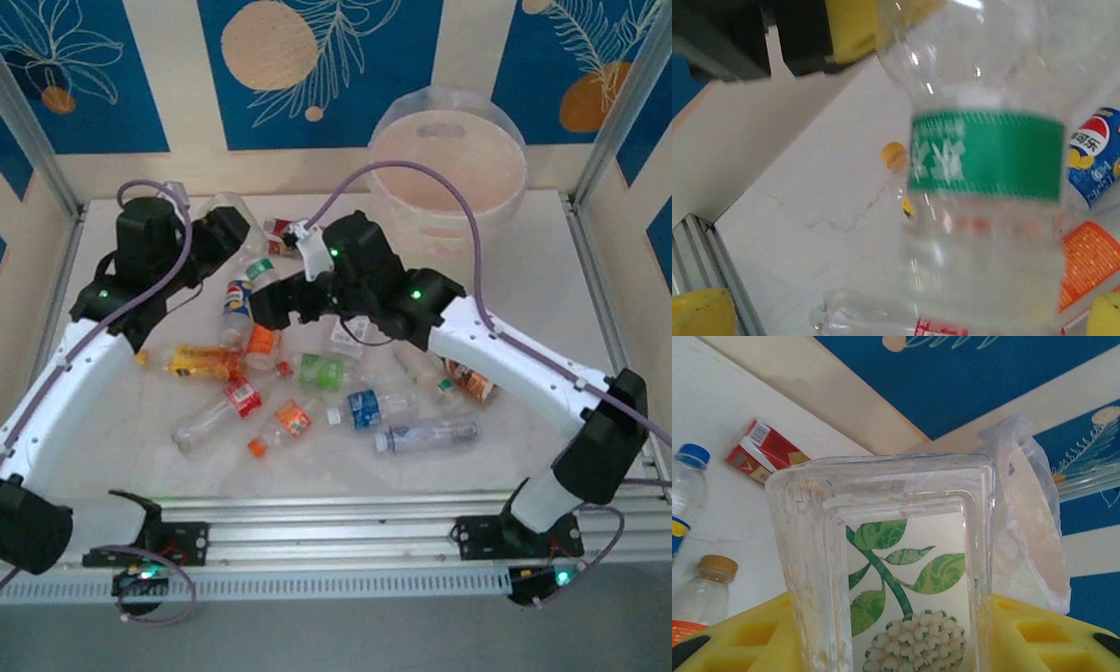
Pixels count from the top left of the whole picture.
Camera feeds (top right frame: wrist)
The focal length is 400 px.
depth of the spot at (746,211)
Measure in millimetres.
Roughly 596mm from the viewpoint.

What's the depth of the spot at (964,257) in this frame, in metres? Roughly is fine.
The camera is 0.08m from the spot at (964,257).

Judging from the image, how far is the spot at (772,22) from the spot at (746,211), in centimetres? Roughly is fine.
About 50cm apart.

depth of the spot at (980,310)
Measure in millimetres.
82mm or so.

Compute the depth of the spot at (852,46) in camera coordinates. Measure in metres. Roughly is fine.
Roughly 0.13m from the viewpoint.

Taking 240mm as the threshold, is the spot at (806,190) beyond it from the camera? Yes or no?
Yes.

